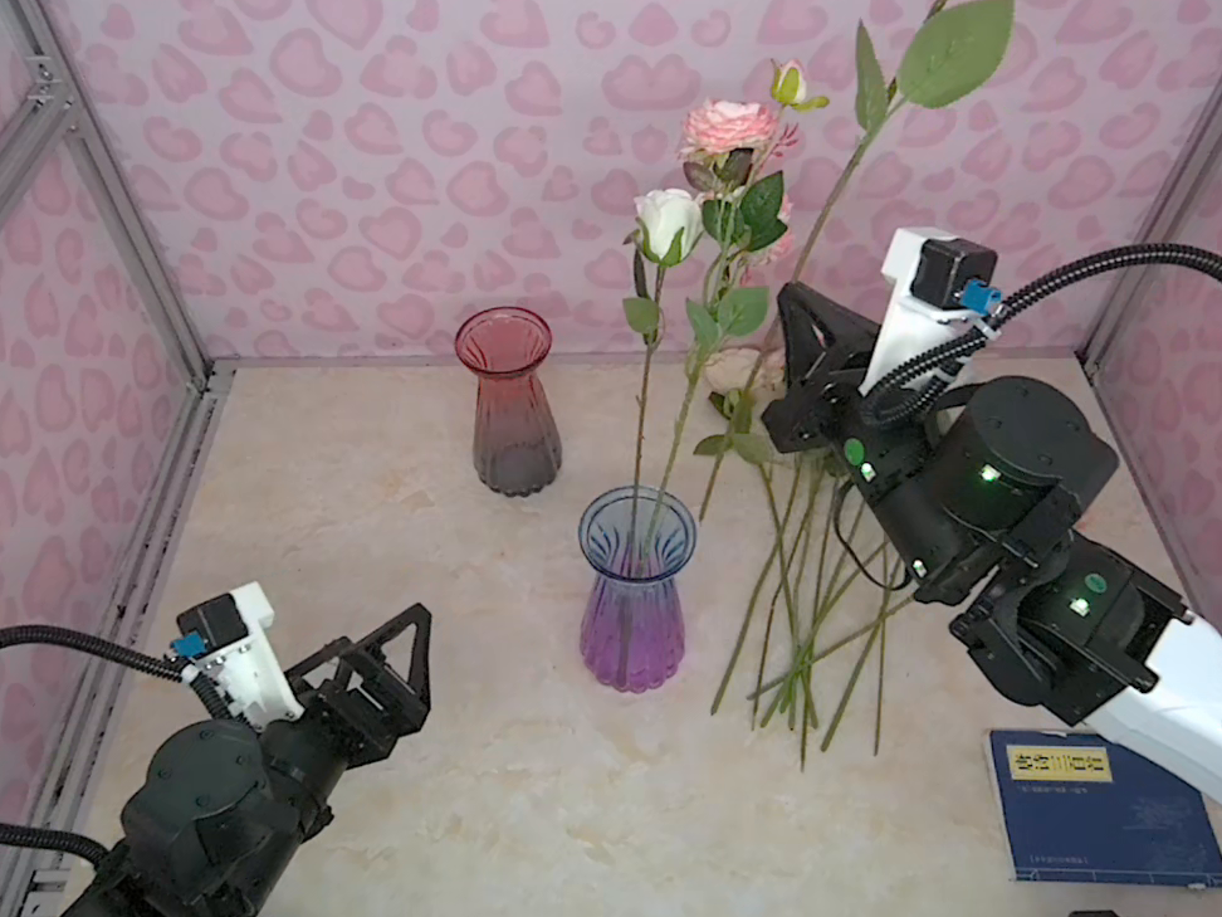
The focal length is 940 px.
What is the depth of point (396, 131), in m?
1.03
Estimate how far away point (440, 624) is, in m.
1.00
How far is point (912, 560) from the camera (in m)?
0.50
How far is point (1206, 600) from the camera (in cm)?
105.4
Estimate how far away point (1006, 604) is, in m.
0.47
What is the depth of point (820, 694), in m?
0.93
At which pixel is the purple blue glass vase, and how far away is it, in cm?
(634, 540), 85.3 cm
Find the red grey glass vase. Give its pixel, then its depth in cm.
(507, 346), 99.5 cm
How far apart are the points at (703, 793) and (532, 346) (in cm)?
47.0
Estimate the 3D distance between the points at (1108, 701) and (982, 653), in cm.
6.0
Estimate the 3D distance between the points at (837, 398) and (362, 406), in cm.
79.9
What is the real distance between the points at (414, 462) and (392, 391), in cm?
14.0
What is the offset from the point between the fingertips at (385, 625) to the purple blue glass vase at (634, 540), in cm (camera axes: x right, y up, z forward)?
18.7, 4.4, 17.0
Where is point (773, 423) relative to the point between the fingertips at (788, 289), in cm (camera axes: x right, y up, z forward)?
-1.8, -8.6, -4.7
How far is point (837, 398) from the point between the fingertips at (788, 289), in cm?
10.5
